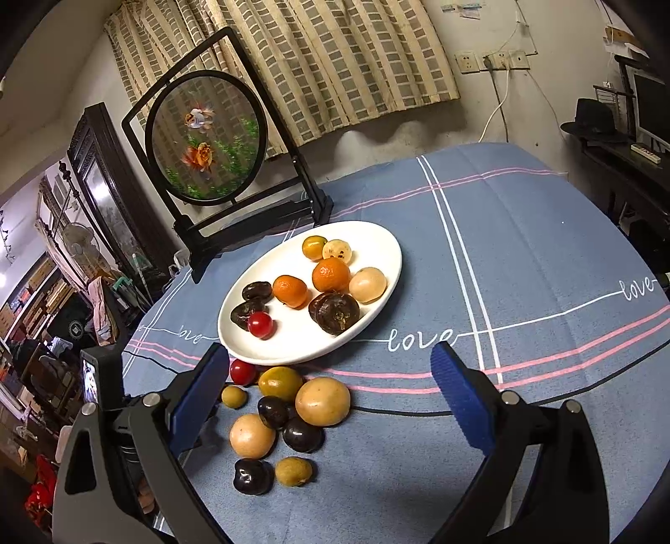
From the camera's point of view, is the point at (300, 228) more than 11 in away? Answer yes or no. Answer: Yes.
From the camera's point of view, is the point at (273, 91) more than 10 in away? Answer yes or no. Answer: Yes.
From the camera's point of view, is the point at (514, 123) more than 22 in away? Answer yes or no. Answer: Yes.
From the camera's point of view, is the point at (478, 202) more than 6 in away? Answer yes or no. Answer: Yes.
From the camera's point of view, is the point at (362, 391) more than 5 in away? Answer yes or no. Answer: Yes.
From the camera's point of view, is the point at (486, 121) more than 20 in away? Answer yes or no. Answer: Yes.
